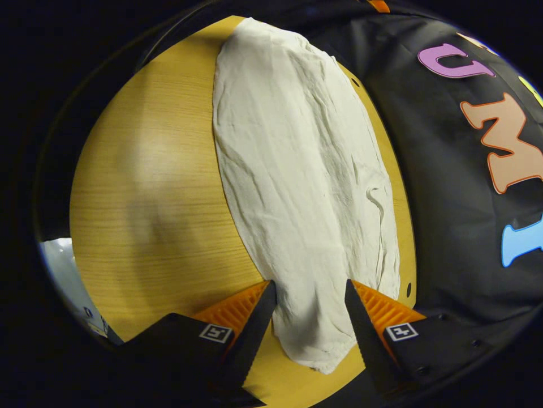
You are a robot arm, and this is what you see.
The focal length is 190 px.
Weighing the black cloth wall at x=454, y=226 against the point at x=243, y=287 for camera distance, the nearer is the point at x=243, y=287.
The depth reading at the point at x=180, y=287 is 10 cm.
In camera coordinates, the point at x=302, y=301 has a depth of 15 cm.
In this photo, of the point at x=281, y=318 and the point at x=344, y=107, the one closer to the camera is the point at x=281, y=318.
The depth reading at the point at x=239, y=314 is 9 cm.
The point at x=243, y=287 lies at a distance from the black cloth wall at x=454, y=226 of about 66 cm.
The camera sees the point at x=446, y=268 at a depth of 37 cm.
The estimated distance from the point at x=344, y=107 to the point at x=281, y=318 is 43 cm.
